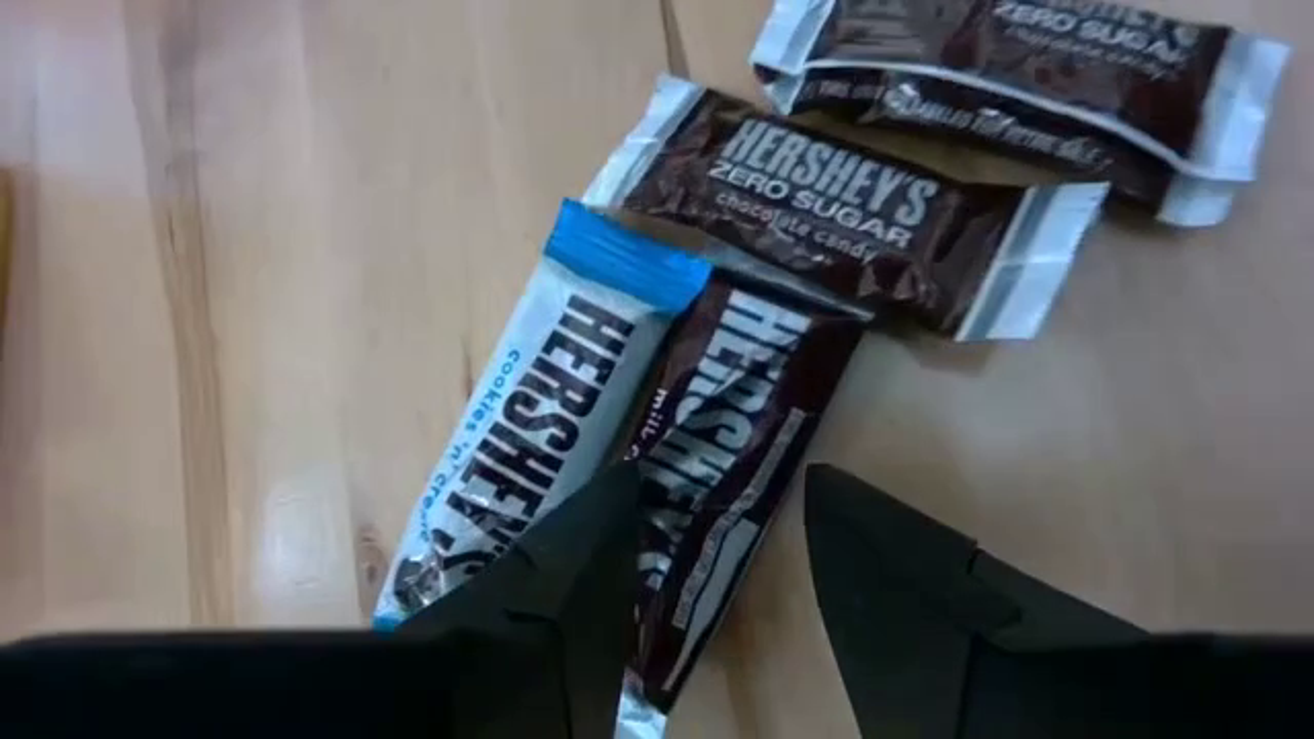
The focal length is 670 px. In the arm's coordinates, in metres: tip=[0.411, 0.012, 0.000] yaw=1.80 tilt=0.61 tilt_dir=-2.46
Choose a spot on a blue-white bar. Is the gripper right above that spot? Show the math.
Blue-white bar: at (538, 428)
Spot straight below the gripper: (724, 492)
Offset right in the image ≈ -0.028 m
Offset up in the image ≈ 0.011 m
Image right, in the arm's axes = (cos(yaw), sin(yaw)) = (cos(1.80), sin(1.80)) = (-0.227, 0.974)
Image up, in the arm's axes = (-sin(yaw), cos(yaw)) = (-0.974, -0.227)
Move = offset right * image right + offset up * image up = -0.028 * (-0.227, 0.974) + 0.011 * (-0.974, -0.227) = (-0.004, -0.030) m
Target = tip + move = (0.411, 0.012) + (-0.004, -0.030) = (0.407, -0.018) m
Length of the move = sqrt((-0.004)^2 + (-0.030)^2) = 0.030 m
Lined up (within 0.02 m)? 0.030 >= 0.02, so no
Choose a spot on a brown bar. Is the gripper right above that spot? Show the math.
Brown bar: at (863, 202)
Spot straight below the gripper: (724, 492)
Offset right in the image ≈ 0.025 m
Offset up in the image ≈ 0.046 m
Image right, in the arm's axes = (cos(yaw), sin(yaw)) = (cos(1.80), sin(1.80)) = (-0.227, 0.974)
Image up, in the arm's axes = (-sin(yaw), cos(yaw)) = (-0.974, -0.227)
Move = offset right * image right + offset up * image up = 0.025 * (-0.227, 0.974) + 0.046 * (-0.974, -0.227) = (-0.050, 0.014) m
Target = tip + move = (0.411, 0.012) + (-0.050, 0.014) = (0.361, 0.026) m
Length of the move = sqrt((-0.050)^2 + 0.014^2) = 0.052 m
Lined up (within 0.02 m)? 0.052 >= 0.02, so no
